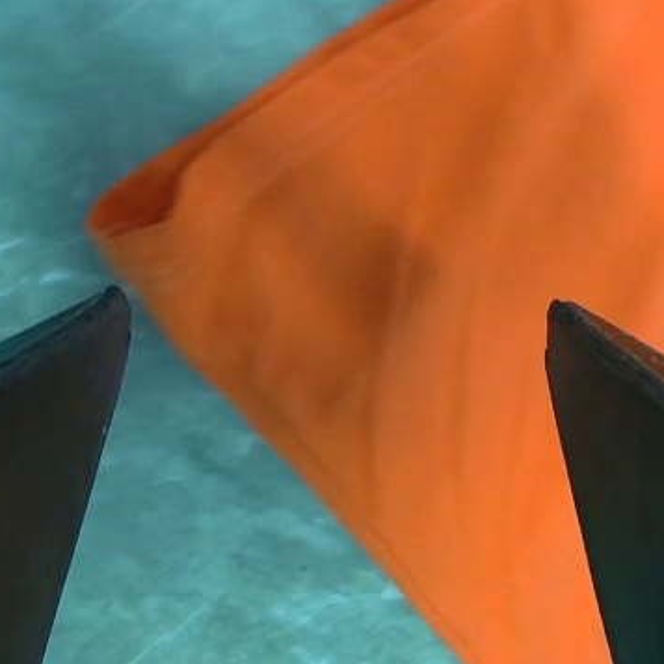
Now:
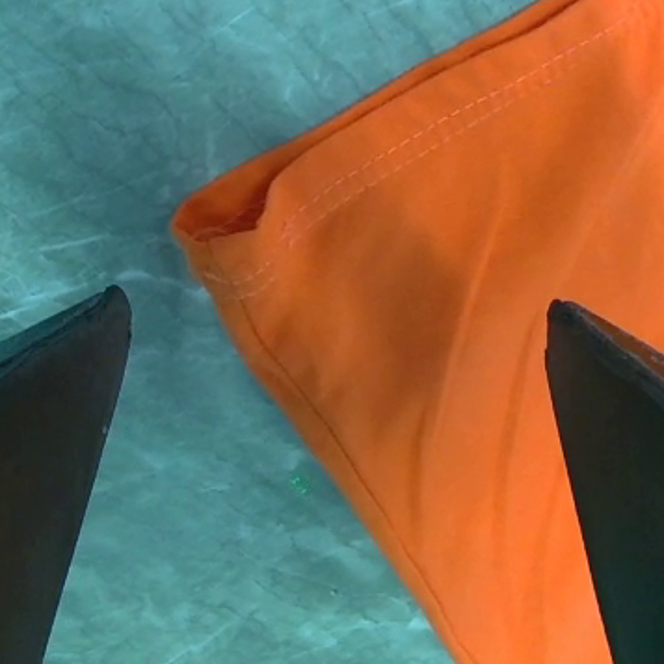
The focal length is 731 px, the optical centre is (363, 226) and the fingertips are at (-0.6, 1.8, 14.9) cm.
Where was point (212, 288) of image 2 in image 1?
[137, 283]
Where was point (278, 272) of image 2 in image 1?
[200, 262]
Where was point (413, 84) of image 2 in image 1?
[321, 62]
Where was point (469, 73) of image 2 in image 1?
[376, 46]
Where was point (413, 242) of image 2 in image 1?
[337, 221]
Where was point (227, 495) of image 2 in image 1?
[182, 485]
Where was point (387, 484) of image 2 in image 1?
[341, 460]
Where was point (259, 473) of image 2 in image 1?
[212, 461]
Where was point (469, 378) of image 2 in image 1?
[412, 349]
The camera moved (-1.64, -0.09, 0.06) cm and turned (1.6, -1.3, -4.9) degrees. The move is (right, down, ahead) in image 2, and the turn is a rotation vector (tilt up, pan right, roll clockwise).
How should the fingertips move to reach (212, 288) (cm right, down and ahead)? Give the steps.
In image 1: (137, 283)
Lens distortion: small
Corrected for the turn = (137, 283) rotated by (-1.6, 1.3, 4.9) degrees = (150, 284)
Parallax in x = 150 - 212 = -62 px
Pixels from centre = 150 - 363 = -213 px
Depth = (focal length * move right - pixels from centre * move ahead) / parallax = (731 * (-1.64) - (-213) * 0.06) / (-62) = (-1198.84 - (-12.78)) / (-62) = -1186.06 / (-62) = 19.1 cm
Right of the camera = (x - centre x) * depth / focal length = (212 - 363) * 19.1 / 731 = -3.9 cm
Down from the camera = (y - centre y) * depth / focal length = (288 - 226) * 19.1 / 731 = 1.6 cm
From the fingertips = (right, down, depth) - fingertips = (-3.9, 1.6, 19.1) - (-0.6, 1.8, 14.9) = (-3.3, -0.2, 4.2) cm
Between the fingers? no
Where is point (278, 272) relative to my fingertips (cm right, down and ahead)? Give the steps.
In image 1: (200, 262)
Lens distortion: small
Corrected for the turn = (200, 262) rotated by (-1.6, 1.3, 4.9) degrees = (214, 269)
Parallax in x = 214 - 278 = -64 px
Pixels from centre = 214 - 363 = -149 px
Depth = (focal length * move right - pixels from centre * move ahead) / parallax = (731 * (-1.64) - (-149) * 0.06) / (-64) = (-1198.84 - (-8.94)) / (-64) = -1189.9 / (-64) = 18.6 cm
Right of the camera = (x - centre x) * depth / focal length = (278 - 363) * 18.6 / 731 = -2.2 cm
Down from the camera = (y - centre y) * depth / focal length = (272 - 226) * 18.6 / 731 = 1.2 cm
From the fingertips = (right, down, depth) - fingertips = (-2.2, 1.2, 18.6) - (-0.6, 1.8, 14.9) = (-1.6, -0.6, 3.7) cm
Between the fingers? no
